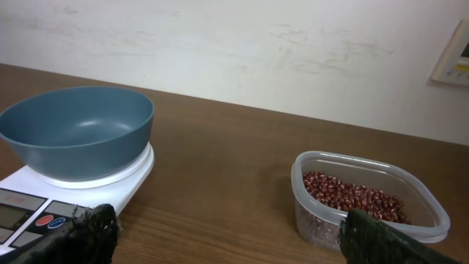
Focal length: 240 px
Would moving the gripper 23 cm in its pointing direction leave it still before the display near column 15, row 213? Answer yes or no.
no
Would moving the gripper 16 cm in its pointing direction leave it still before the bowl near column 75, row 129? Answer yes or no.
yes
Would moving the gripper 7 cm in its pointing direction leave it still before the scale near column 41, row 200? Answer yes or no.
yes
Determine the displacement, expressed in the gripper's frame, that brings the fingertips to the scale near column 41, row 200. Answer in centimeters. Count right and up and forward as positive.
-22.0, -11.3, 14.0
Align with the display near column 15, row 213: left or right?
left
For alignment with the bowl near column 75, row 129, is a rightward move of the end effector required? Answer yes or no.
no
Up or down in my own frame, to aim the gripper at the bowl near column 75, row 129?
down
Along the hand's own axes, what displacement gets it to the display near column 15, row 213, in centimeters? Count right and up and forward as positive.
-23.7, -11.6, 12.3
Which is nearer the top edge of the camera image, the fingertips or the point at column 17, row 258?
the fingertips
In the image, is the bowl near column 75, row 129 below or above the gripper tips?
above
